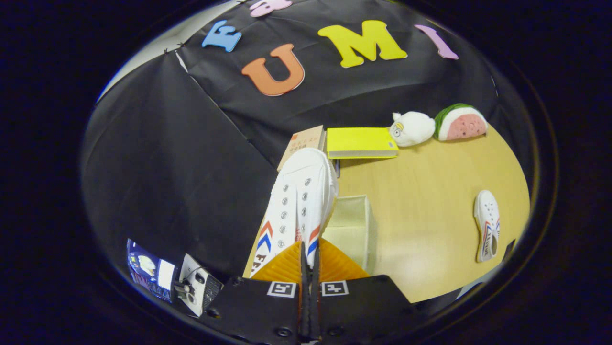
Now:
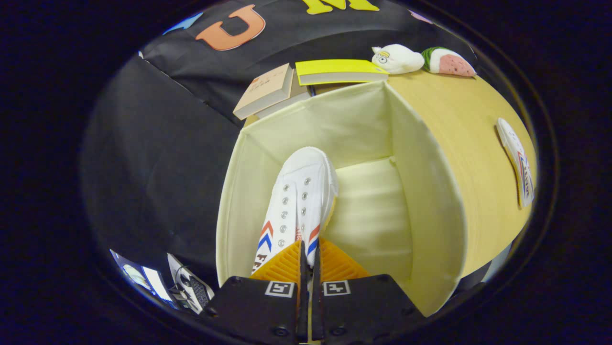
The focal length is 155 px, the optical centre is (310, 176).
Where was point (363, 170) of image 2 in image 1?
[355, 229]
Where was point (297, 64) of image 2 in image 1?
[329, 130]
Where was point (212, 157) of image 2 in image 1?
[248, 189]
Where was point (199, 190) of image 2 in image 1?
[232, 213]
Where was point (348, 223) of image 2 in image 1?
hidden
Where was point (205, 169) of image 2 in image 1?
[241, 198]
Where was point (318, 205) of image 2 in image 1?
moved
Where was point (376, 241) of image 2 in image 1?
hidden
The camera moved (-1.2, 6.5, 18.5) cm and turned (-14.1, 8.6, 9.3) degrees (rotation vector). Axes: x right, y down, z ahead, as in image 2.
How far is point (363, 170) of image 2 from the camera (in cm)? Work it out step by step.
Match in image 1: (355, 229)
Lens distortion: too large to triangulate
Estimated depth ~ 26.4 cm
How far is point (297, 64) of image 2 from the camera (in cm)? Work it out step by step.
Match in image 1: (329, 130)
Lens distortion: too large to triangulate
Estimated depth ~ 37.6 cm
